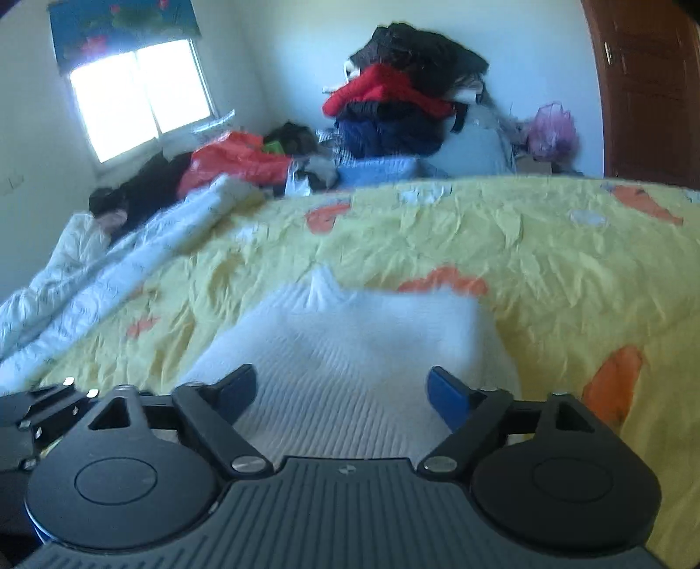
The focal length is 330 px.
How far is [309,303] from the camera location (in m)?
0.296

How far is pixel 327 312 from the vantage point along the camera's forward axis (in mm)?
273

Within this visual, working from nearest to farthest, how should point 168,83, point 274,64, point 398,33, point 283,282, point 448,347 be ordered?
point 448,347 → point 283,282 → point 398,33 → point 168,83 → point 274,64

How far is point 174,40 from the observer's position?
5.445ft

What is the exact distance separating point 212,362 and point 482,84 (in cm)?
213.2

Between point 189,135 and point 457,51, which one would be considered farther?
point 189,135

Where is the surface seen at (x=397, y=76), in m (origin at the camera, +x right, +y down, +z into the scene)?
(0.255, -1.078, 1.364)

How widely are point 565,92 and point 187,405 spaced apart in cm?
228.6

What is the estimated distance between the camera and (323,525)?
42 mm

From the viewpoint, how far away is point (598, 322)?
0.224 metres

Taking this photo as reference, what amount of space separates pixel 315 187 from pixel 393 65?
43.84 inches

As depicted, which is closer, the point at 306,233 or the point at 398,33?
the point at 306,233

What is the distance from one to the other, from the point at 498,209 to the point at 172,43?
2679 mm

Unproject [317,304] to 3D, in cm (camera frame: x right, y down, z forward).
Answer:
(-2.6, 1.1, 29.1)

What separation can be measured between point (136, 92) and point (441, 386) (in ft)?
8.408

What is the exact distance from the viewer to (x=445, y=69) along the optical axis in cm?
145.5

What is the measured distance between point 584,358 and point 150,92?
2639mm

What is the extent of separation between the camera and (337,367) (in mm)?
204

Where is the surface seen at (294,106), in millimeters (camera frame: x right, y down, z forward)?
(-445, -1575, 2421)

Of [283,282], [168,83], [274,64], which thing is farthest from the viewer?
[274,64]

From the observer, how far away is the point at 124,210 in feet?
2.881

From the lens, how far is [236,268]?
0.498 meters

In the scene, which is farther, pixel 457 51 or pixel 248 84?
pixel 248 84
